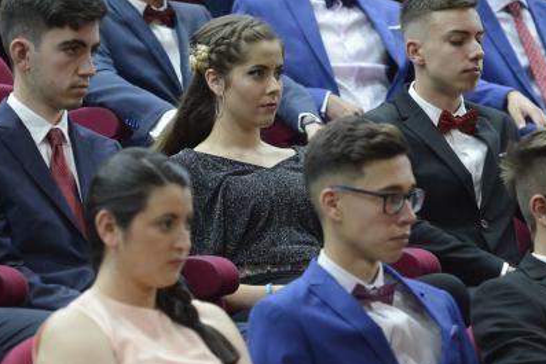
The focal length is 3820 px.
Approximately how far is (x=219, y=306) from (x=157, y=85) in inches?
138

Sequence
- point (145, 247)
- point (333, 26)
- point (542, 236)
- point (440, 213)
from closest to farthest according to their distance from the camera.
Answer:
point (145, 247), point (542, 236), point (440, 213), point (333, 26)

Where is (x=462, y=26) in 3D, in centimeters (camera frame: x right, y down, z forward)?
(51, -42, 1036)

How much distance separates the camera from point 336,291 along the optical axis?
7263 mm

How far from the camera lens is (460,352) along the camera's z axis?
7.50 m

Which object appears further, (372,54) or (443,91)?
(372,54)

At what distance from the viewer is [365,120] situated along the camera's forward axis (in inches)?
299

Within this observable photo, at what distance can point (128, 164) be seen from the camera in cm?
673

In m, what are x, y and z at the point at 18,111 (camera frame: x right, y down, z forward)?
(-0.60, -0.16, 8.96)

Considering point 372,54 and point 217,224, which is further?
point 372,54

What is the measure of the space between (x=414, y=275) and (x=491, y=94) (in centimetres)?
263

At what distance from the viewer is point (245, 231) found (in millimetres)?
9055

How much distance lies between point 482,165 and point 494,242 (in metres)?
0.26

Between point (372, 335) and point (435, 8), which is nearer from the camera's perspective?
point (372, 335)

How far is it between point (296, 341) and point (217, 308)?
0.57 feet

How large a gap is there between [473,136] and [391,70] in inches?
77.9

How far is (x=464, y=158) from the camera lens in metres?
10.1

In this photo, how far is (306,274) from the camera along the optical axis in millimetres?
7364

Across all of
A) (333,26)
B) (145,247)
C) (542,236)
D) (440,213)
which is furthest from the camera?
(333,26)

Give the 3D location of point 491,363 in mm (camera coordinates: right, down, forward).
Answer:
(443, 367, 7738)

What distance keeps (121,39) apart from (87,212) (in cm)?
457

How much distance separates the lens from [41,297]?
8421 mm

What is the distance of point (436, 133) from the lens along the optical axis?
395 inches
